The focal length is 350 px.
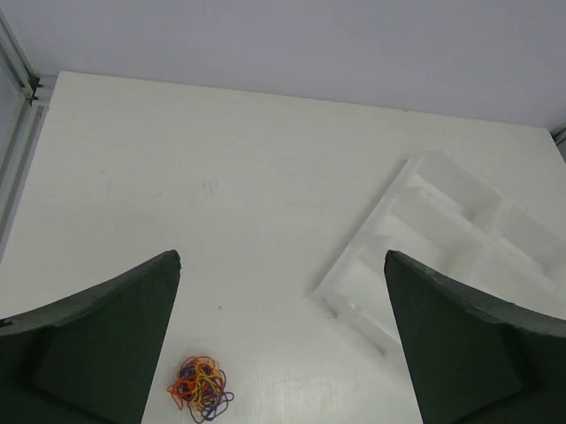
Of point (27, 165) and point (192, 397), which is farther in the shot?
point (27, 165)

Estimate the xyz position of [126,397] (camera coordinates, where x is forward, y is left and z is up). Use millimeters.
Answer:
(100, 46, -52)

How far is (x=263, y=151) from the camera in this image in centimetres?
63.4

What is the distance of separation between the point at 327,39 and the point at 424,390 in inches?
23.83

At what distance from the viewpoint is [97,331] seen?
0.09 metres

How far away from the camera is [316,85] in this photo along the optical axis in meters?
0.69

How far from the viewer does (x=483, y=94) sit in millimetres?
735

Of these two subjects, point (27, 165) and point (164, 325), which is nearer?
point (164, 325)

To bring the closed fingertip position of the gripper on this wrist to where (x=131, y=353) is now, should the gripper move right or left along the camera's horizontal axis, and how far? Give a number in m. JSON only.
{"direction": "left", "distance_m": 0.044}

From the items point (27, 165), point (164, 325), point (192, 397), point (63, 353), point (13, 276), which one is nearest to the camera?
point (63, 353)

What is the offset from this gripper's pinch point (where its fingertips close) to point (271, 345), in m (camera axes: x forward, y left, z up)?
(0.339, 0.018, -0.164)

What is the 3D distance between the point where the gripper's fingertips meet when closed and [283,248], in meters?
0.41

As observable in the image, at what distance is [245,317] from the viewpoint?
1.631ft

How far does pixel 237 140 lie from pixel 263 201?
131 mm

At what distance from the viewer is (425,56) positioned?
637mm

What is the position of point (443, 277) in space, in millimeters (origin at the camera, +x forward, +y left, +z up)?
(109, -50, -19)

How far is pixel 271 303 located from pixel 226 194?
7.59 inches

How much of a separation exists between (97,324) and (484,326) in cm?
9.0

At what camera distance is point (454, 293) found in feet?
0.31

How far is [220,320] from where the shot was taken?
488mm

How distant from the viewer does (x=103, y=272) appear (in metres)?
0.48

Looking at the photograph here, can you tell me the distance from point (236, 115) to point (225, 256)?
0.28 metres

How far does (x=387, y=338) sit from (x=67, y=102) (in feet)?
2.10

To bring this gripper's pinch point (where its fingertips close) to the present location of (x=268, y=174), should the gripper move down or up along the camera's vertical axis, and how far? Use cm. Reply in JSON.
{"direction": "up", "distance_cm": 9.3}

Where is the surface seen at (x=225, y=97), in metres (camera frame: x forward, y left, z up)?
(0.671, 0.115, 0.233)

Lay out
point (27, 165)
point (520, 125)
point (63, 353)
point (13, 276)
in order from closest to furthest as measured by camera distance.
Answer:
1. point (63, 353)
2. point (13, 276)
3. point (27, 165)
4. point (520, 125)

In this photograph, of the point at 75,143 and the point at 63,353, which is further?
the point at 75,143
